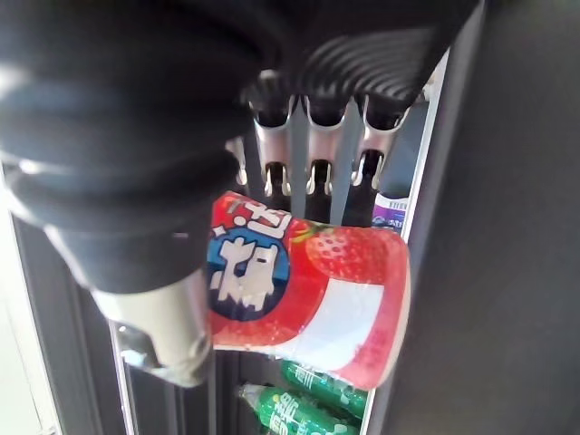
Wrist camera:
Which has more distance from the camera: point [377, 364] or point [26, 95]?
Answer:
point [377, 364]
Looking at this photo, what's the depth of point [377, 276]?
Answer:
9.6 centimeters
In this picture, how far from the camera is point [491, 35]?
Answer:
21.0 centimeters
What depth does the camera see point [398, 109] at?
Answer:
10.5 centimeters
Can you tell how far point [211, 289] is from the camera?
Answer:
9.5 centimeters
